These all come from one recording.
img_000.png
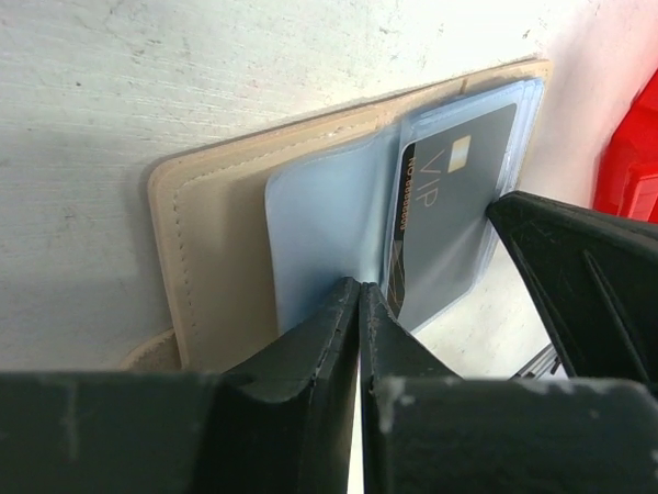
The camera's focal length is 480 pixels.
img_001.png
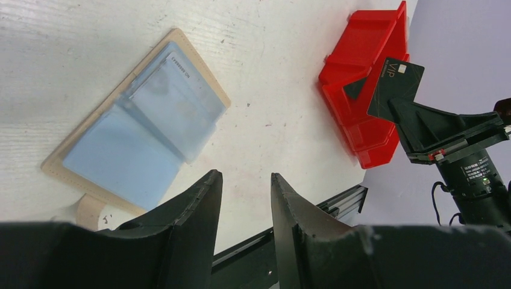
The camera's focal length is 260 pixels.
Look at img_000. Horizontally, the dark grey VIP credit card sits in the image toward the right.
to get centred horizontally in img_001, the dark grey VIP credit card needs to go left.
